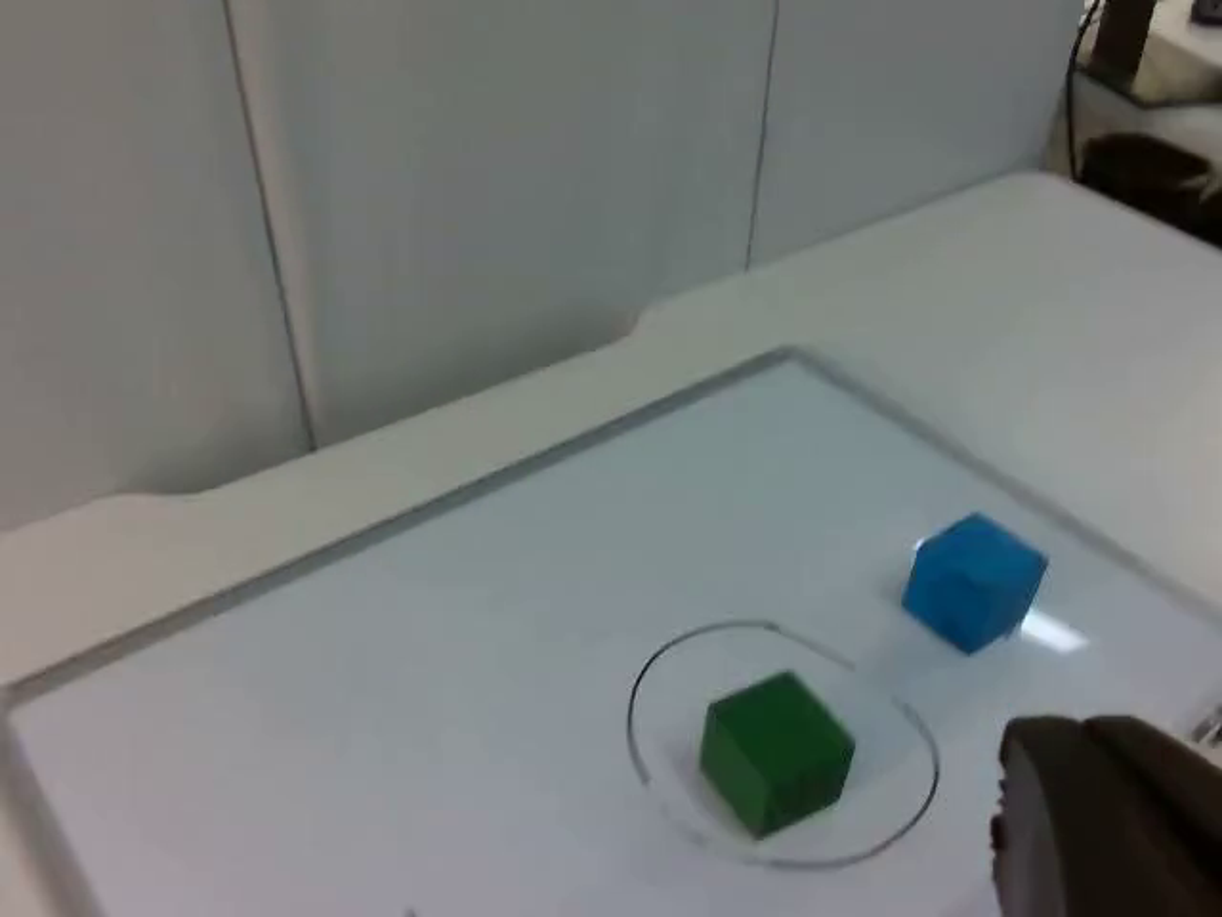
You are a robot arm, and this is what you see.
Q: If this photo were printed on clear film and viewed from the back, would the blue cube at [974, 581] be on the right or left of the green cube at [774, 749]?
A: left
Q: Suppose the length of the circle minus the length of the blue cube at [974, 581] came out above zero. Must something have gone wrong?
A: no
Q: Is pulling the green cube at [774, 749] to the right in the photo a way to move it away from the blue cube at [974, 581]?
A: no
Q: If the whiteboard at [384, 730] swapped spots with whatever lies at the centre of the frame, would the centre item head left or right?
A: left
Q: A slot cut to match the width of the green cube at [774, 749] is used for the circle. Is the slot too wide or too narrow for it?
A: too narrow
